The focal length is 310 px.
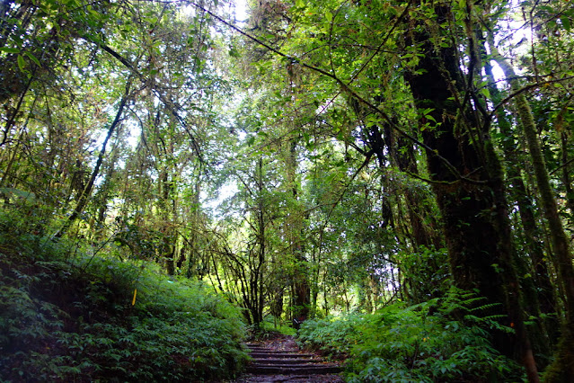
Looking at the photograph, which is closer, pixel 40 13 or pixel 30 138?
pixel 40 13

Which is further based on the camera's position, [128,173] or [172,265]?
[172,265]

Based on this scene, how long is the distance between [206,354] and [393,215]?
17.2ft

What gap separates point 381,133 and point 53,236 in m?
6.81

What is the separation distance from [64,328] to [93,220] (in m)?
2.12

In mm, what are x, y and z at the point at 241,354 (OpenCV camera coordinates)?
(-901, 3206, 6031)

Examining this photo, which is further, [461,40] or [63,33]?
[63,33]

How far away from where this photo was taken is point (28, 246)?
15.5 feet

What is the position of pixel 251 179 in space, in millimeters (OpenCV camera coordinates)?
(-1296, -437, 11062)

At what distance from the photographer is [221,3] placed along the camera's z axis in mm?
4234

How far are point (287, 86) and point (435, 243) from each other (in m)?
4.15

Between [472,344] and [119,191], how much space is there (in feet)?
21.2

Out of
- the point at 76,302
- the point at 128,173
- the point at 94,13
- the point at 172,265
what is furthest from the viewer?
the point at 172,265

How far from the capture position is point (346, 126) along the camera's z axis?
334 centimetres

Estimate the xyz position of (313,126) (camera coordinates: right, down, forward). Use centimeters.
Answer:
(37, -89, 419)

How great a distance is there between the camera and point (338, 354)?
6598 mm

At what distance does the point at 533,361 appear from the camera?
1437 mm

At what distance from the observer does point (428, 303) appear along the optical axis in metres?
3.60

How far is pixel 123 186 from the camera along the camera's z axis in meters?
6.25

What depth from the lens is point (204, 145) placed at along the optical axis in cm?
589

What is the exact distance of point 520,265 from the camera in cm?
276

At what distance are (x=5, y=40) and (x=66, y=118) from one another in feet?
7.10

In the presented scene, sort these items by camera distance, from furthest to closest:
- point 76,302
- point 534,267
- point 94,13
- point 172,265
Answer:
1. point 172,265
2. point 76,302
3. point 534,267
4. point 94,13
